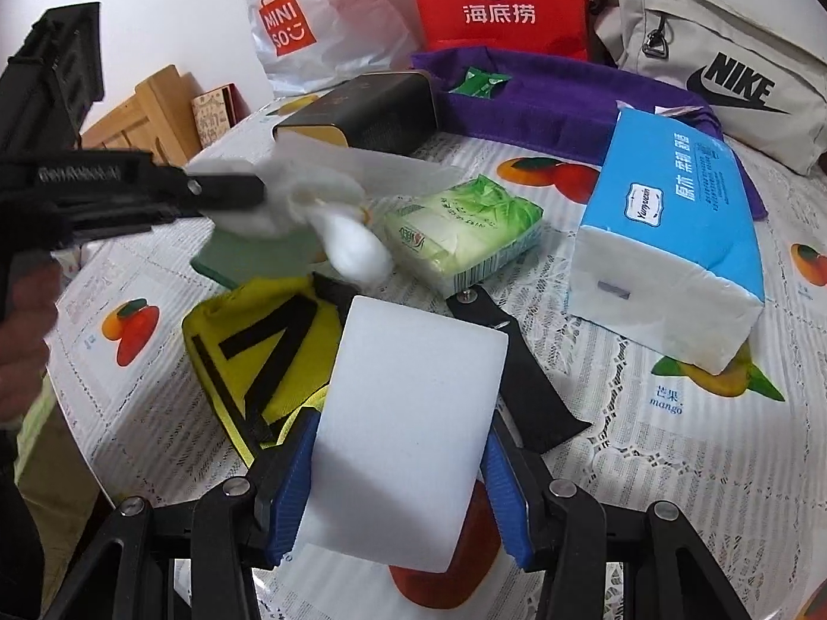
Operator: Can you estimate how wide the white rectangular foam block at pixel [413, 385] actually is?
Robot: 4.9 cm.
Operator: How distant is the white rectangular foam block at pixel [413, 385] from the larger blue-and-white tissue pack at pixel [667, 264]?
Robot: 10.4 cm.
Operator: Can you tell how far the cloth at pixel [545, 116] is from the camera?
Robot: 23.4 cm.
